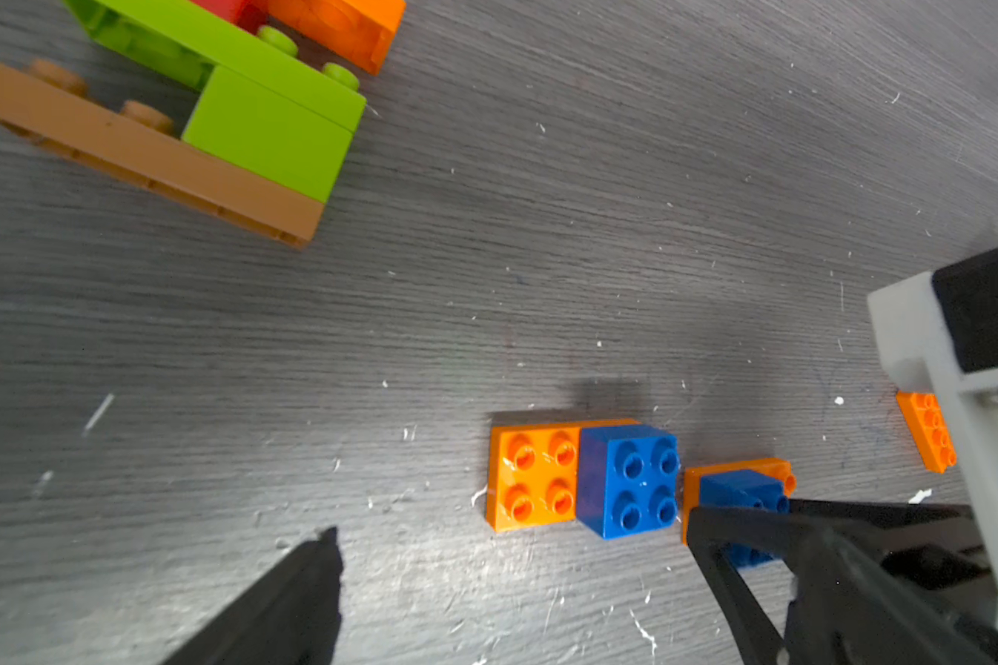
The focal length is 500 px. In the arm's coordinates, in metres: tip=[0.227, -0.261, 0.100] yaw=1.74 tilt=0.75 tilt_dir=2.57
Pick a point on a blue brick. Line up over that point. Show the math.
Blue brick: at (589, 477)
Going straight down, the gripper lands at: (425, 463)
Offset right in the picture ~ 0.054 m
Offset up in the picture ~ -0.007 m
Picture right, in the arm's axes = (cos(yaw), sin(yaw)) = (cos(1.74), sin(1.74)) = (-0.168, 0.986)
Picture up, in the arm's axes = (-sin(yaw), cos(yaw)) = (-0.986, -0.168)
Move = offset right * picture right + offset up * picture up = 0.054 * (-0.168, 0.986) + (-0.007) * (-0.986, -0.168) = (-0.002, 0.054) m
Goal = tip + move = (0.227, -0.261) + (-0.002, 0.054) = (0.225, -0.207) m
Length of the move = sqrt((-0.002)**2 + 0.054**2) = 0.054 m
Already lined up (within 0.02 m)? 0.054 >= 0.02, so no
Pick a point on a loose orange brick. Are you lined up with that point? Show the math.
Loose orange brick: at (924, 431)
Going straight down, the gripper lands at: (425, 463)
Offset right in the picture ~ 0.318 m
Offset up in the picture ~ -0.023 m, after correcting for the viewing angle (in raw pixels, the point is above the landing spot)
Picture right, in the arm's axes = (cos(yaw), sin(yaw)) = (cos(1.74), sin(1.74)) = (-0.168, 0.986)
Picture up, in the arm's axes = (-sin(yaw), cos(yaw)) = (-0.986, -0.168)
Move = offset right * picture right + offset up * picture up = 0.318 * (-0.168, 0.986) + (-0.023) * (-0.986, -0.168) = (-0.031, 0.317) m
Goal = tip + move = (0.227, -0.261) + (-0.031, 0.317) = (0.196, 0.056) m
Length of the move = sqrt((-0.031)**2 + 0.317**2) = 0.319 m
Lined up (within 0.02 m)? 0.319 >= 0.02, so no
